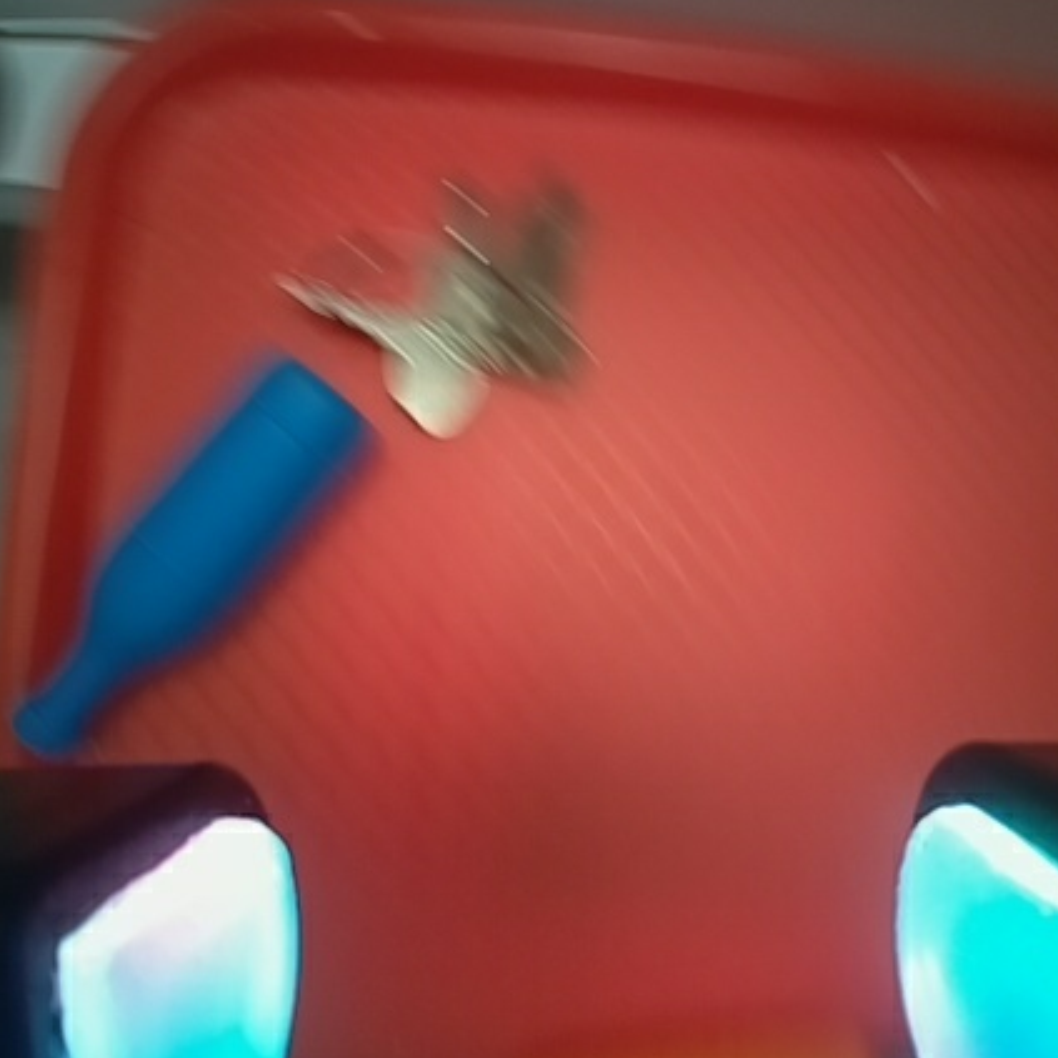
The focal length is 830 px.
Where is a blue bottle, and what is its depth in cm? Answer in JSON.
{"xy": [288, 448], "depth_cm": 21.5}
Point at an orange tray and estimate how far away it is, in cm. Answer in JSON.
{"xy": [976, 423], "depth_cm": 26.3}
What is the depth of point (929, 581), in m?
0.256
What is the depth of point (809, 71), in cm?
25.7
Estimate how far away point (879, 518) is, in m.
0.257
